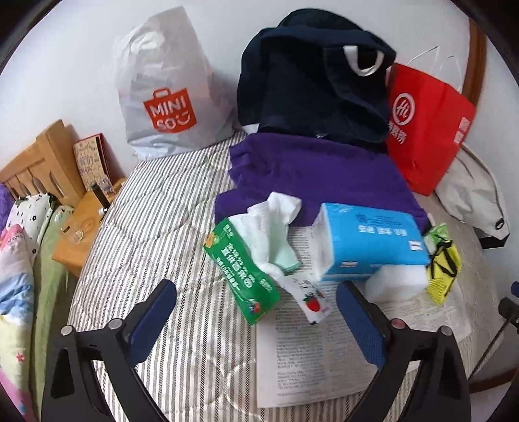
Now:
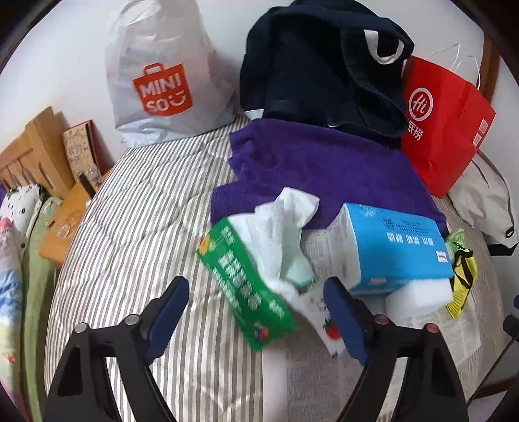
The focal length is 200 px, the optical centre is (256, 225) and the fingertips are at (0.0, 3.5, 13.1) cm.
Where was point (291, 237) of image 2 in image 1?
[278, 231]
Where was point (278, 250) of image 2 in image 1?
[266, 240]
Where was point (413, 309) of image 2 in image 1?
[390, 292]
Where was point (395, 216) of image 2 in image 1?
[369, 212]
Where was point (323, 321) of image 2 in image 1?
[303, 296]
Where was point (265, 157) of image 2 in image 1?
[259, 168]
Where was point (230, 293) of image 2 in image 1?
[230, 276]
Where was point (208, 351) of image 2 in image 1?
[212, 324]
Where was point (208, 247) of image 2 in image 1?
[213, 241]
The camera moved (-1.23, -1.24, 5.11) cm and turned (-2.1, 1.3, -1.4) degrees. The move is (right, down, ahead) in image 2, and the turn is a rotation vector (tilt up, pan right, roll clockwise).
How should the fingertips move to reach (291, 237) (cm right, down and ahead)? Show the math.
Match in image 1: (278, 231)
Lens distortion: small
Without the rotation = (278, 231) rotated by (2.1, -1.3, 1.4) degrees = (273, 224)
Shift in x = 273 - 291 = -18 px
Pixels from centre = 273 - 256 = 17 px
Depth = (focal length * move right - pixels from centre * move ahead) / shift = (200 * (-1.23) - 17 * 5.11) / (-18) = (-246 - 86.87) / (-18) = -332.87 / (-18) = 18.5 cm
Right of the camera = (x - centre x) * depth / focal length = (291 - 256) * 18.5 / 200 = 3.2 cm
Down from the camera = (y - centre y) * depth / focal length = (237 - 225) * 18.5 / 200 = 1.1 cm
Offset = (right, down, depth) - fingertips = (3.2, 1.1, 18.5) - (0.0, 3.5, 13.1) = (3.2, -2.4, 5.4) cm
Between the fingers? no
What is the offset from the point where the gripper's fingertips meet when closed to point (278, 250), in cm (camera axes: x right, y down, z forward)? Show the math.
Match in image 1: (266, 240)
Lens distortion: small
Without the rotation = (266, 240) rotated by (2.1, -1.3, 1.4) degrees = (261, 233)
Shift in x = 261 - 278 = -17 px
Pixels from centre = 261 - 256 = 5 px
Depth = (focal length * move right - pixels from centre * move ahead) / shift = (200 * (-1.23) - 5 * 5.11) / (-17) = (-246 - 25.55) / (-17) = -271.55 / (-17) = 16.0 cm
Right of the camera = (x - centre x) * depth / focal length = (278 - 256) * 16.0 / 200 = 1.8 cm
Down from the camera = (y - centre y) * depth / focal length = (250 - 225) * 16.0 / 200 = 2.0 cm
Offset = (right, down, depth) - fingertips = (1.8, 2.0, 16.0) - (0.0, 3.5, 13.1) = (1.8, -1.5, 2.9) cm
Between the fingers? no
